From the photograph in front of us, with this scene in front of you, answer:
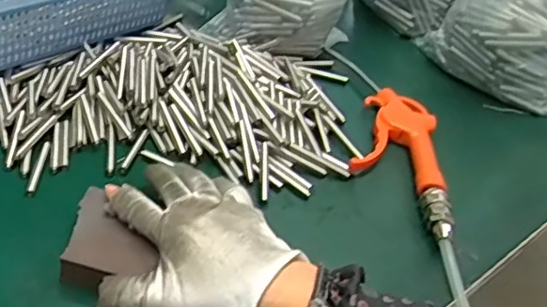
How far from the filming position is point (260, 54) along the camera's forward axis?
0.615 meters

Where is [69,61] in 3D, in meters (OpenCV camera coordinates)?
(-0.208, -0.094, 0.566)

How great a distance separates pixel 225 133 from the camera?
1.732 feet

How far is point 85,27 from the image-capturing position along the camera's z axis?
0.630m

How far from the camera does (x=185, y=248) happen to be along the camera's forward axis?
37.4cm

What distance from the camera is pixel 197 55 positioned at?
1.926ft

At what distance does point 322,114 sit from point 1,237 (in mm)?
326

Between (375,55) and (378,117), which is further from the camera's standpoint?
(375,55)

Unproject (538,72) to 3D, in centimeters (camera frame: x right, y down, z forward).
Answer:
(29.2, -9.2, 69.3)

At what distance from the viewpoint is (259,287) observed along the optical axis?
1.160 ft

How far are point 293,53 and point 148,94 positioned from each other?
199 mm

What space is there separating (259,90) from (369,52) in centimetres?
27.8

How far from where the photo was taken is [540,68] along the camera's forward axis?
2.268ft

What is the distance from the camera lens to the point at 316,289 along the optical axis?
0.355m

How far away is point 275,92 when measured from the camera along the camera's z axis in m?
0.583

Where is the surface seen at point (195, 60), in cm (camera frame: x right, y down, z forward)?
(-8.0, -9.5, 58.0)

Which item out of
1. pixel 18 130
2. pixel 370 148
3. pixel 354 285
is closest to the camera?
pixel 354 285

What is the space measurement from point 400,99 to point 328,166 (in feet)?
0.464

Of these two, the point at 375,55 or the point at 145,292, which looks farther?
the point at 375,55

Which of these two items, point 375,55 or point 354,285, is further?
point 375,55

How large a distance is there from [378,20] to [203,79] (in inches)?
13.13

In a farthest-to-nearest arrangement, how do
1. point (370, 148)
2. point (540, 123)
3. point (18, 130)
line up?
point (540, 123), point (370, 148), point (18, 130)

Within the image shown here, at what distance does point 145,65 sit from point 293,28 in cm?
17.5
